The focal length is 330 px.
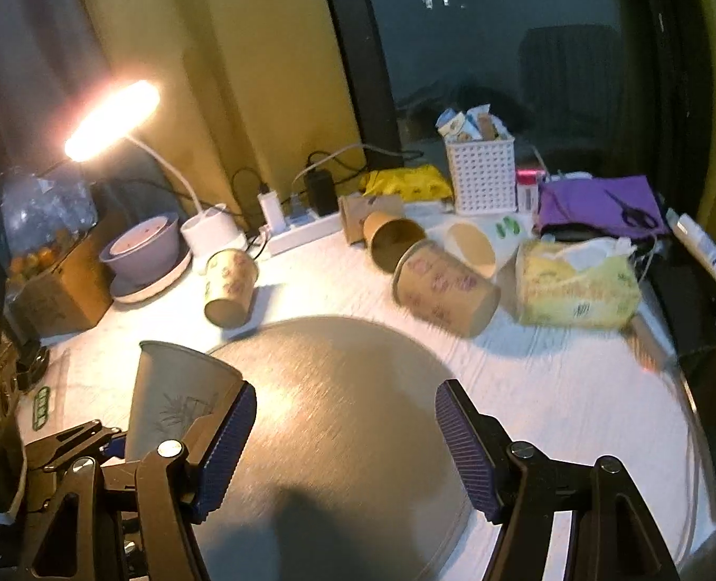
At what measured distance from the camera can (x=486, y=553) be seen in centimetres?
14.0

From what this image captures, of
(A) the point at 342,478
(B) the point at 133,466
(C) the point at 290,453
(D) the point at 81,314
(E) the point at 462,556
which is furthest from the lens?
(D) the point at 81,314

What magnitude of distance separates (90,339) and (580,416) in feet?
2.14

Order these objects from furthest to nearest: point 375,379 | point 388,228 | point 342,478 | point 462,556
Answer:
point 388,228
point 375,379
point 342,478
point 462,556

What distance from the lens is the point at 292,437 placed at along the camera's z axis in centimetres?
23.8

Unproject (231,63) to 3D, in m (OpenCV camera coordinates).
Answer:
(-0.185, -0.343, 0.374)

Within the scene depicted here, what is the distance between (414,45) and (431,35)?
4.2 centimetres

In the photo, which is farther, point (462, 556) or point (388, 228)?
point (388, 228)

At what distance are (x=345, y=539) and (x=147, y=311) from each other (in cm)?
44.6

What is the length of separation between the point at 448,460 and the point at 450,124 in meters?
0.43

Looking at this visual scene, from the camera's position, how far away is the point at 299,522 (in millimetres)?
178

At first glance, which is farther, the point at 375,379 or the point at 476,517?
the point at 375,379

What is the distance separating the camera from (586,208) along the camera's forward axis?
1.172 feet

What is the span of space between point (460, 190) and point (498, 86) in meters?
0.30

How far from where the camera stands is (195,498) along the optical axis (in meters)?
0.06

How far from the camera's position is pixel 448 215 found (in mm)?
486

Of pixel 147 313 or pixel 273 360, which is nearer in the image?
pixel 273 360

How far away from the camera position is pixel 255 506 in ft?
0.62

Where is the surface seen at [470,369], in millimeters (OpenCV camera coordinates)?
(96, 66, 258)

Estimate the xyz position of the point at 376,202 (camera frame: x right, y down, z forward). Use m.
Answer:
(0.026, -0.121, 0.437)

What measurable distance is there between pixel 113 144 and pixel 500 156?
25.90 inches

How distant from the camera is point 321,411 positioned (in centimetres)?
25.3

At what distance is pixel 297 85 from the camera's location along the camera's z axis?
1.360 feet
